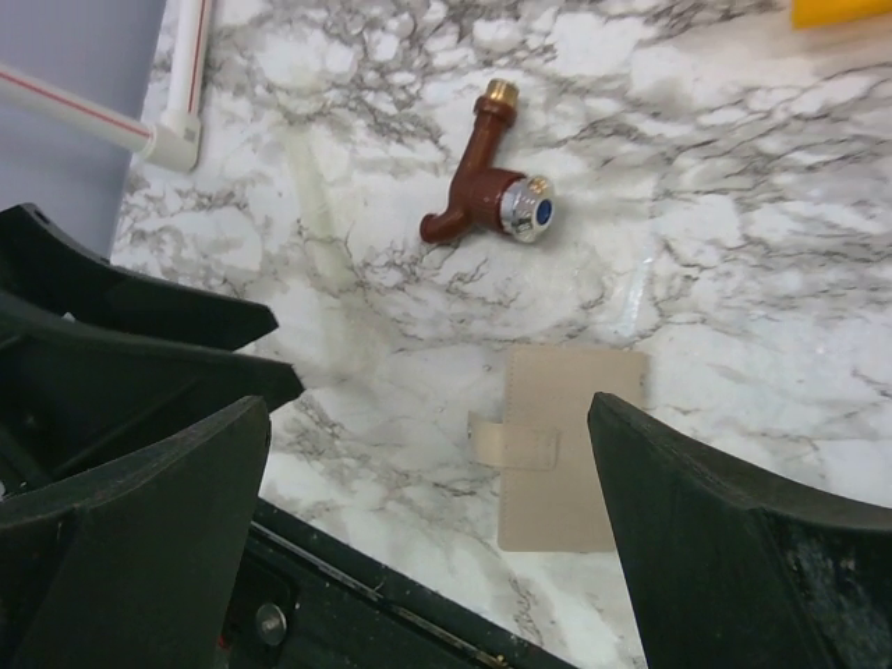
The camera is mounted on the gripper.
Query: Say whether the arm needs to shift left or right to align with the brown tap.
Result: Right
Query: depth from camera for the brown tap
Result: Approximately 31.3 cm
